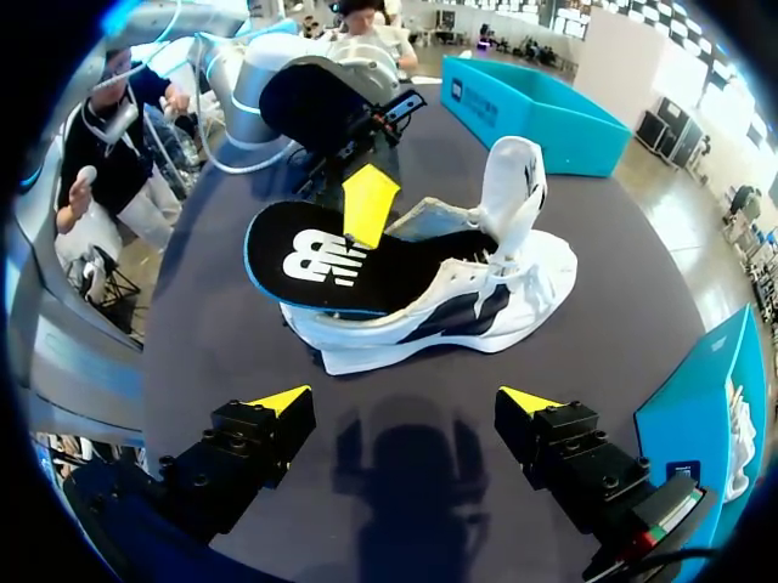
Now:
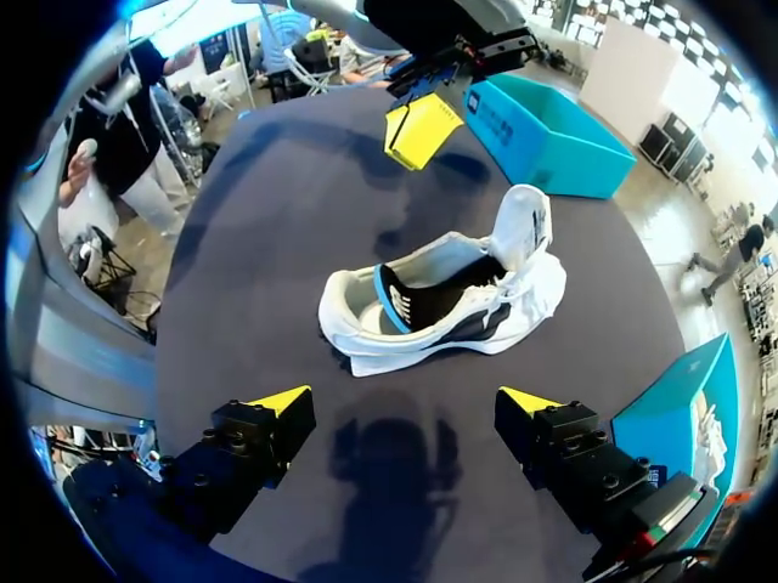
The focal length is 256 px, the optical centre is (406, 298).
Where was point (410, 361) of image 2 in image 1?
[391, 358]
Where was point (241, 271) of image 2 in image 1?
[218, 275]
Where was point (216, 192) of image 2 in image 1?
[199, 199]
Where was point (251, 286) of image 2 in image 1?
[227, 289]
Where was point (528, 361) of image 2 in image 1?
[535, 355]
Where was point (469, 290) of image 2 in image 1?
[448, 263]
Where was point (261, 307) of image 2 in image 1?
[236, 311]
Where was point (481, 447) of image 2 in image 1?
[484, 460]
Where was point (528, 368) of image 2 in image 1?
[536, 364]
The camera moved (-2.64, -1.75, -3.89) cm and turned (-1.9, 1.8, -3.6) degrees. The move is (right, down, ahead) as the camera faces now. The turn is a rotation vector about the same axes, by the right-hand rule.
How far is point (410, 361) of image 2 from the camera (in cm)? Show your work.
In image 1: (391, 358)
Lens distortion: small
Without the rotation = (391, 358) rotated by (1.9, -1.8, 3.6) degrees = (380, 348)
Parallax in x = 380 − 410 = -30 px
Pixels from centre = 380 − 406 = -26 px
Depth = (focal length × move right − pixels from centre × move ahead) / parallax = (256 × (-2.64) − (-26) × (-3.89)) / (-30) = (-675.84 − 101.14) / (-30) = -776.98 / (-30) = 25.9 cm
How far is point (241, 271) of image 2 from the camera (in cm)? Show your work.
In image 1: (218, 275)
Lens distortion: too large to triangulate
Estimated depth ≈ 31.0 cm
